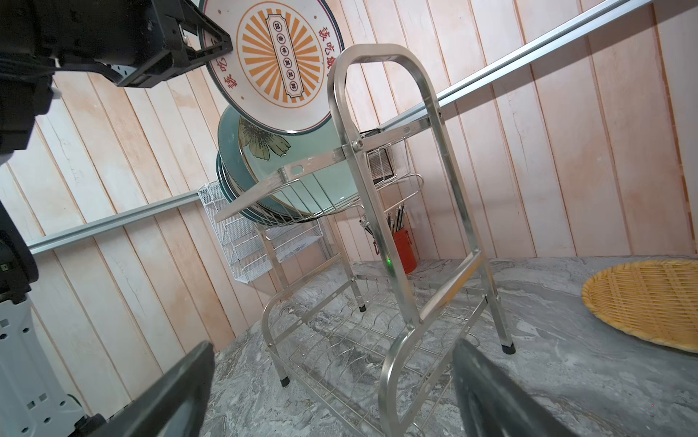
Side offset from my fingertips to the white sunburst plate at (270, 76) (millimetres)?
71 millimetres left

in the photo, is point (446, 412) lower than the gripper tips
yes

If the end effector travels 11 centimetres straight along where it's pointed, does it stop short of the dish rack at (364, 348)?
yes

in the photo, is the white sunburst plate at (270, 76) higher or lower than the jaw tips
higher

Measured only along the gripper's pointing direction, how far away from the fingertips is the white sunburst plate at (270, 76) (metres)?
approx. 0.275 metres

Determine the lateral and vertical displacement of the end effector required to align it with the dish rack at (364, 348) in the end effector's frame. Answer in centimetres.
6.8 centimetres right / 34.6 centimetres down

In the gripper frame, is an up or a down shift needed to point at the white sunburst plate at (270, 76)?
up

